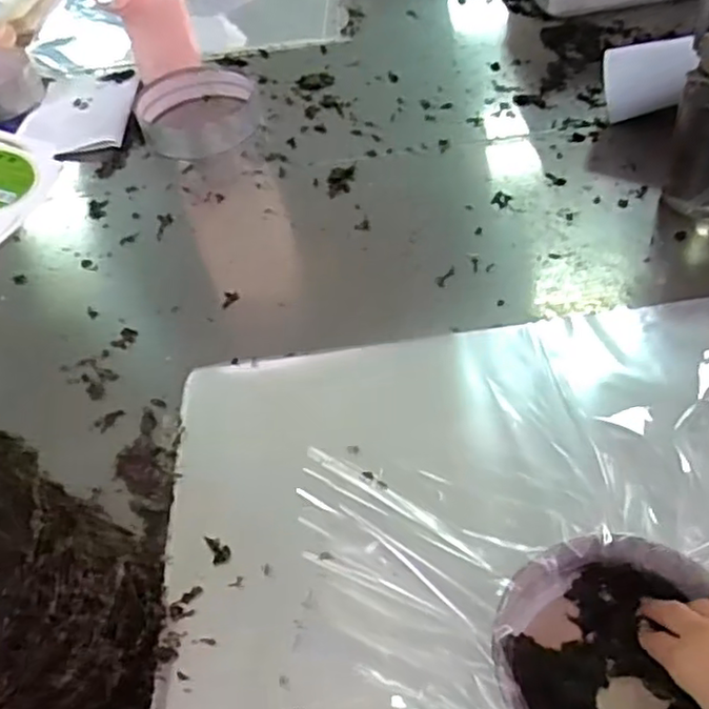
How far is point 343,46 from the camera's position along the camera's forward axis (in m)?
1.239

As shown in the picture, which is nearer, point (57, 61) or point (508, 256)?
point (508, 256)

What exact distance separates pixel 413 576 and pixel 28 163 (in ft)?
2.842

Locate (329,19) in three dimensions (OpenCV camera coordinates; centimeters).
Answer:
(-4.2, -58.6, 130.2)

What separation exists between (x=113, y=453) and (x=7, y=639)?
25.8cm

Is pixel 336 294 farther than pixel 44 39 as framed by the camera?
No

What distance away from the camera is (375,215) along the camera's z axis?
0.919 metres

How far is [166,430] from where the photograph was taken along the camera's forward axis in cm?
71.6

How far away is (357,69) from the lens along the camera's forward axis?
1181 mm

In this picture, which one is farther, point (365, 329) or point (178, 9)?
point (178, 9)

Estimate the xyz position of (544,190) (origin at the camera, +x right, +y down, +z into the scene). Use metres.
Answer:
(0.242, -0.208, 0.921)

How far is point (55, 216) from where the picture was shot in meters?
0.986

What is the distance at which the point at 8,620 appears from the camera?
471 mm

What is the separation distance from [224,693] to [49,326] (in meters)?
0.493

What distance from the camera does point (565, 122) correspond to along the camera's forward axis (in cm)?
101.4

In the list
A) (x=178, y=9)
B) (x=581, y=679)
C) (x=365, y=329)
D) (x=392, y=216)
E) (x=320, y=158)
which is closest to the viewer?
(x=581, y=679)

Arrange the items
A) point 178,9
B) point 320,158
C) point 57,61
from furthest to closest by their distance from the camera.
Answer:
point 57,61 → point 178,9 → point 320,158

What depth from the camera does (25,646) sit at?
1.570 ft

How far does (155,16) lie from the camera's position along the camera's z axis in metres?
1.123

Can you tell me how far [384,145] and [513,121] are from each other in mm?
188

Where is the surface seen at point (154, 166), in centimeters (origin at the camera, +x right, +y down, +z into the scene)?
(-28.4, -26.6, 105.2)

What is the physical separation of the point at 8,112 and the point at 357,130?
54.6cm

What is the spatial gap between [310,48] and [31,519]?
3.244 ft
